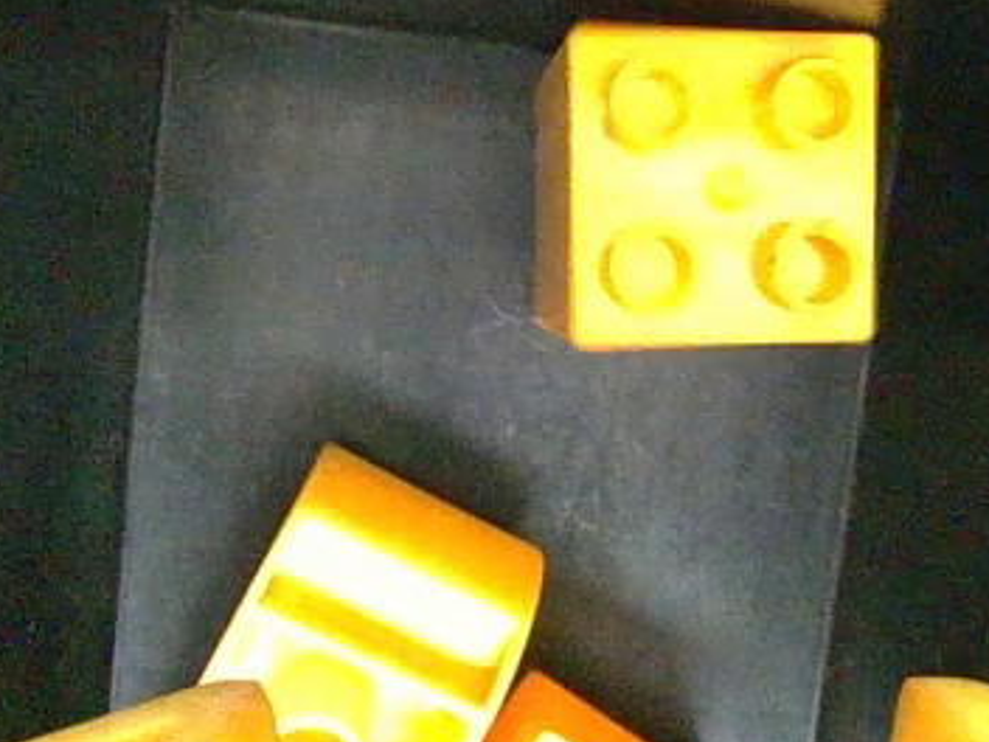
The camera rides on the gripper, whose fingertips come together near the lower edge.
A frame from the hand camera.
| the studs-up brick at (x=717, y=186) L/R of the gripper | right |
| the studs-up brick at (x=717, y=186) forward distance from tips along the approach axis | 0.036 m |
